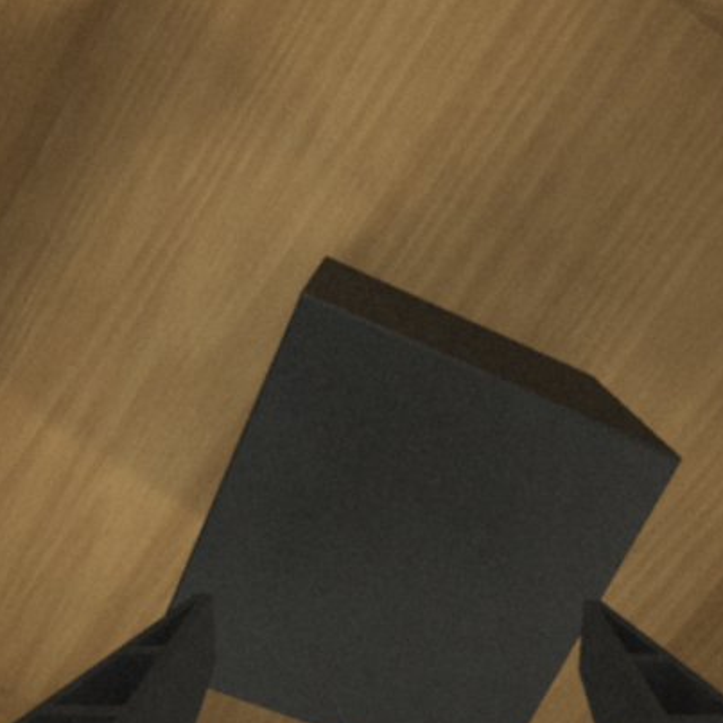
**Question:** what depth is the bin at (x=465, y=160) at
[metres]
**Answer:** 0.194 metres.

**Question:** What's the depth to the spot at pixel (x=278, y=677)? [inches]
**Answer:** 6.1 inches.

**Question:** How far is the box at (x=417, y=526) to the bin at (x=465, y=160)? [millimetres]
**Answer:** 98 millimetres.

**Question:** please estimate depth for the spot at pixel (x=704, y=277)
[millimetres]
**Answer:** 200 millimetres.

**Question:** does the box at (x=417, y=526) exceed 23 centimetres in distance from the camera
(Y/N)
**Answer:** N.

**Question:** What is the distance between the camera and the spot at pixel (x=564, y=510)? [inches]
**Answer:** 5.7 inches.

